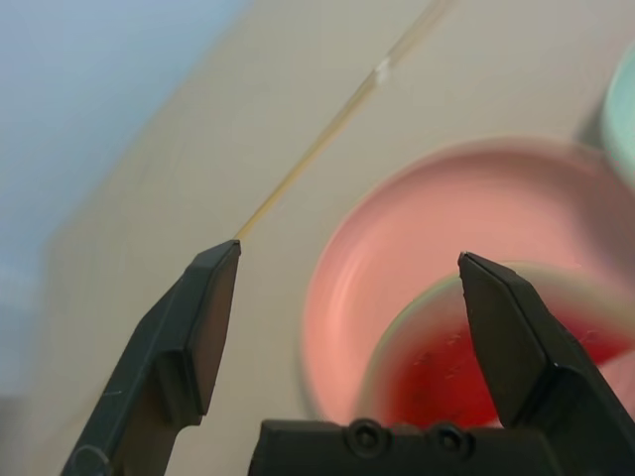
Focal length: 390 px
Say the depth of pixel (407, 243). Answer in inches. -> 9.3in
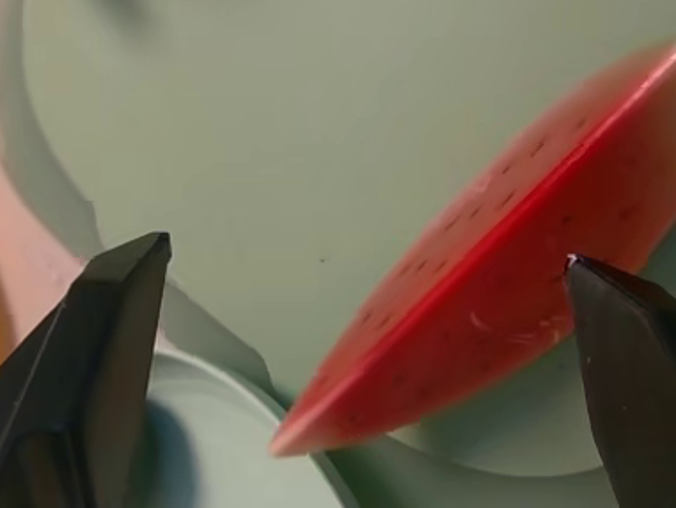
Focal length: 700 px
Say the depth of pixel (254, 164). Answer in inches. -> 9.5in
